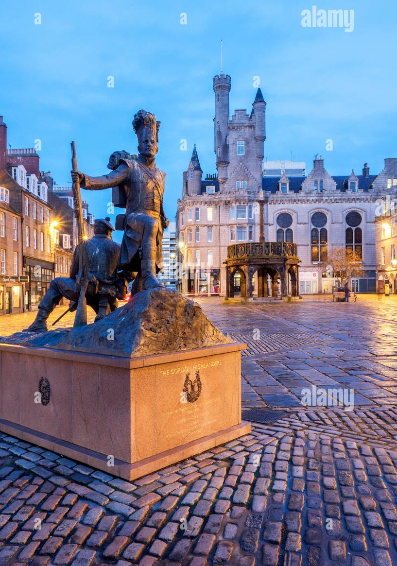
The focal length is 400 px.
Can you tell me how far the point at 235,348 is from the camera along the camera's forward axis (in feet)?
14.3

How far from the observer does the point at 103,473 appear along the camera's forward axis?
3.40 m

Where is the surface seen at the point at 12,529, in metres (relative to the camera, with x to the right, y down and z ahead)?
(-1.25, 1.66, 2.60)

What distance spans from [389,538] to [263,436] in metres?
1.81

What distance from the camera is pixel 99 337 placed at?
3.76 m

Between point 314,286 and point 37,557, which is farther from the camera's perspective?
point 314,286

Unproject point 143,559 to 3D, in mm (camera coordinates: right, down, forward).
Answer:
(-327, 1634, 2311)

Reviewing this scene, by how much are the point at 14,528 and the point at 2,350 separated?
2383 mm

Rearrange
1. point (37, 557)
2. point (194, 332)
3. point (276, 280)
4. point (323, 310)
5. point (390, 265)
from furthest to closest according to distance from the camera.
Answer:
1. point (390, 265)
2. point (276, 280)
3. point (323, 310)
4. point (194, 332)
5. point (37, 557)

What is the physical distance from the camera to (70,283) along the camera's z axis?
182 inches

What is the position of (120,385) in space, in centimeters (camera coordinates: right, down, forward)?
(-66, 87, 334)

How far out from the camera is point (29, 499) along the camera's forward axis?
9.71ft

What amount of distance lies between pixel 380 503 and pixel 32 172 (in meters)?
38.5

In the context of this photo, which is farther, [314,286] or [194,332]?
[314,286]

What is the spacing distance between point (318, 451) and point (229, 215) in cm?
5481

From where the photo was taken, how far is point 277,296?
1375 inches

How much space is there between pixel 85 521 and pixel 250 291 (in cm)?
2875

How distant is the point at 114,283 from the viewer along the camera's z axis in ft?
15.3

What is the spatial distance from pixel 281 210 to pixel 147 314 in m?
56.5

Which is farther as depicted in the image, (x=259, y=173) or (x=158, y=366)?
(x=259, y=173)

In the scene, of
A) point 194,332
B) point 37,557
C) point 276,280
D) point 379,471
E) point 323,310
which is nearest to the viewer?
point 37,557

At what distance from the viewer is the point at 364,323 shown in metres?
15.9

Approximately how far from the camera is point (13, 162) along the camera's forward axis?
33.2 meters
